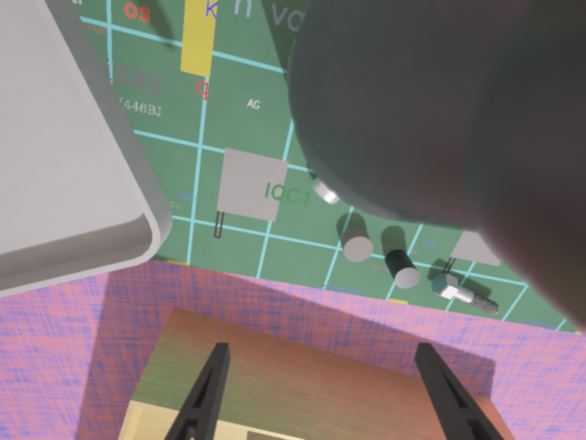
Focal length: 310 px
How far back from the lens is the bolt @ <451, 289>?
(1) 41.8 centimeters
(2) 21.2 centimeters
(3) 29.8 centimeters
2
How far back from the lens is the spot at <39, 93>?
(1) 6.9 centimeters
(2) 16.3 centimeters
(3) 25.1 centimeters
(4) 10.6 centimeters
2
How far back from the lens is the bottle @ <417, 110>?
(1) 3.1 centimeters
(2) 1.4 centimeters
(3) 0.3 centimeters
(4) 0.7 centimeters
1
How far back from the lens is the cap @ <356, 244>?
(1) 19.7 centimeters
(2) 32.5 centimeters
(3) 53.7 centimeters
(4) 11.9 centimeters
1
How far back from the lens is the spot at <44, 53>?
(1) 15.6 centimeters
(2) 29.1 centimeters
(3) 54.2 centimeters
1
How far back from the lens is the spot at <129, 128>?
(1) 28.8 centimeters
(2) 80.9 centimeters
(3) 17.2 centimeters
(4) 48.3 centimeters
3
